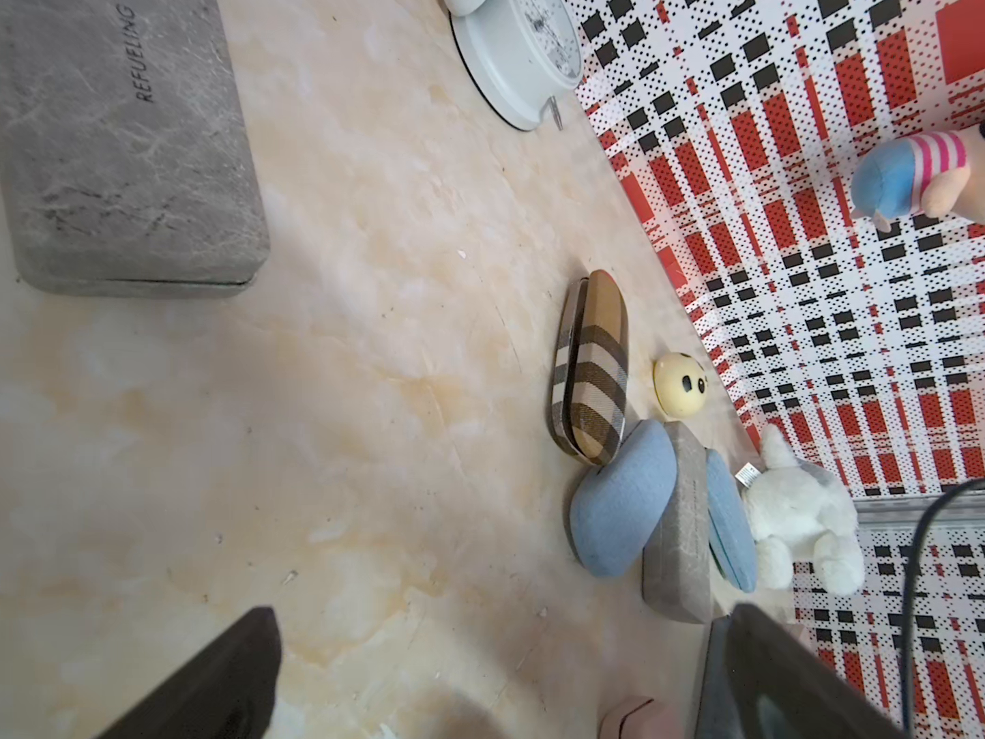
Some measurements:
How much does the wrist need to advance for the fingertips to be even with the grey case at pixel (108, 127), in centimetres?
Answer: 9.1 centimetres along the approach axis.
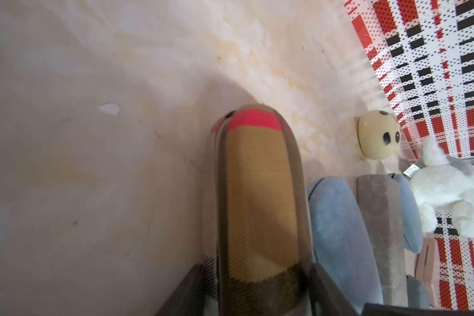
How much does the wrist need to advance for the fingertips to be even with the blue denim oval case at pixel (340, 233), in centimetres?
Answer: 4.6 centimetres along the approach axis.
